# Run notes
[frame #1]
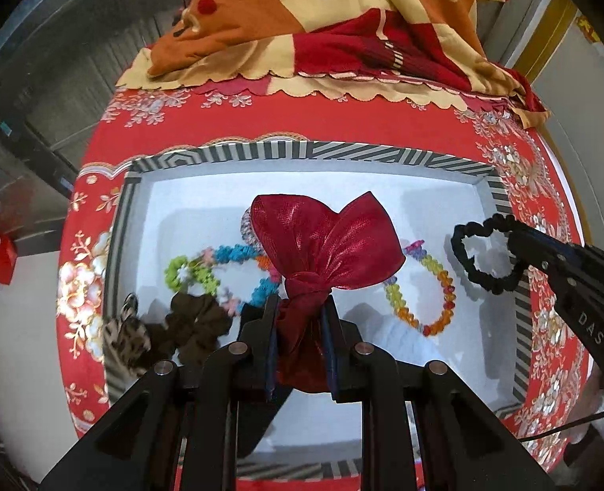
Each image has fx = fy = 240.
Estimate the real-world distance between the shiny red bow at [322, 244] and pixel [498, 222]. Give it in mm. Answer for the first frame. 132 millimetres
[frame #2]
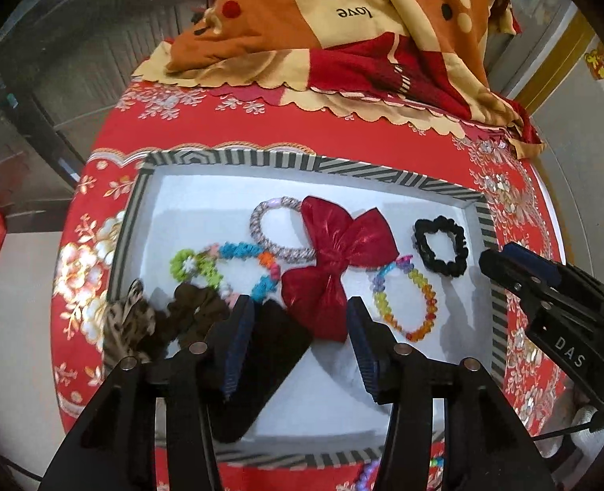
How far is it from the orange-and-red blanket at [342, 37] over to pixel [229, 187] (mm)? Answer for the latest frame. 280 millimetres
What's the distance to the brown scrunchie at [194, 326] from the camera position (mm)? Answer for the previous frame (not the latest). 140 millimetres
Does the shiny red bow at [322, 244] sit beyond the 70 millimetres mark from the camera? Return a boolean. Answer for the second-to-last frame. True
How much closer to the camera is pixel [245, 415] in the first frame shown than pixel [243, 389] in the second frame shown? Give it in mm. 23 millimetres
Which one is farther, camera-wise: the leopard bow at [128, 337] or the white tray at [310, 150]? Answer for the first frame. The white tray
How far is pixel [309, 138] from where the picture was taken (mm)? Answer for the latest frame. 234 millimetres
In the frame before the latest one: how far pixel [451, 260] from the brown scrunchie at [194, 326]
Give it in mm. 202 millimetres
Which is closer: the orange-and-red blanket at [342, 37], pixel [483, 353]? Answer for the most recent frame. Pixel [483, 353]
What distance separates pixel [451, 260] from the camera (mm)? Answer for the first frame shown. 178 millimetres
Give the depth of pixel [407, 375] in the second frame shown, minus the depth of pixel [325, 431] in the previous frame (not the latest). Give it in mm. -72 millimetres
